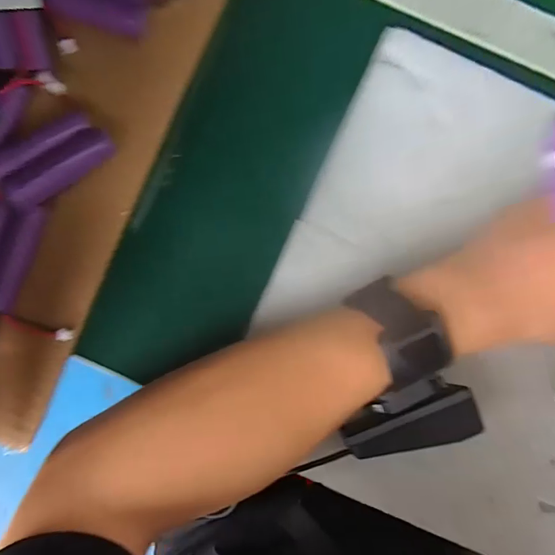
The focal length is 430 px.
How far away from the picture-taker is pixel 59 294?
243mm

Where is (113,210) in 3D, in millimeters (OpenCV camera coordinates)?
(-103, -41, 259)

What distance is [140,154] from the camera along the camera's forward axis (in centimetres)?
26.8

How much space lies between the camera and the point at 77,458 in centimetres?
20.3

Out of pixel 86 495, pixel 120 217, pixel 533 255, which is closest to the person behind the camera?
pixel 86 495

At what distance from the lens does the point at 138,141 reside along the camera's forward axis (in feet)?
0.884

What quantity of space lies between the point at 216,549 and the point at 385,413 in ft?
0.803

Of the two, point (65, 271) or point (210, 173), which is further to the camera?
point (210, 173)

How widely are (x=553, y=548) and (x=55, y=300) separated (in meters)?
0.335

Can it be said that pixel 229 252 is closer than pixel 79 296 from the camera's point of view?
No

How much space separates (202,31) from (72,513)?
11.69 inches

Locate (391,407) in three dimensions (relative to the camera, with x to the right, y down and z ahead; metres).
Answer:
(0.060, 0.072, 0.236)

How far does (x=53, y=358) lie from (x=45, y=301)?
35 mm

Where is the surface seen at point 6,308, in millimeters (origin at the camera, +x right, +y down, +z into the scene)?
(-158, 18, 229)

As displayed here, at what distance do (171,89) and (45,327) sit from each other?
0.172 m

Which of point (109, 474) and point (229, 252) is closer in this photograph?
point (109, 474)

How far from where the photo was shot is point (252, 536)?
377mm

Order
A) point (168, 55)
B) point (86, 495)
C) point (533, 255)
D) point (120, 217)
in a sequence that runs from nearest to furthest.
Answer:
1. point (86, 495)
2. point (533, 255)
3. point (120, 217)
4. point (168, 55)

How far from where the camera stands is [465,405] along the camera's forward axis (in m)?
0.236

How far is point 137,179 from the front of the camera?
0.872 ft

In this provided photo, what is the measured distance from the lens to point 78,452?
0.207m

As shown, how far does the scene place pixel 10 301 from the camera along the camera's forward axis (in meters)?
0.231

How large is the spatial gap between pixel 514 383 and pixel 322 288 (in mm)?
134
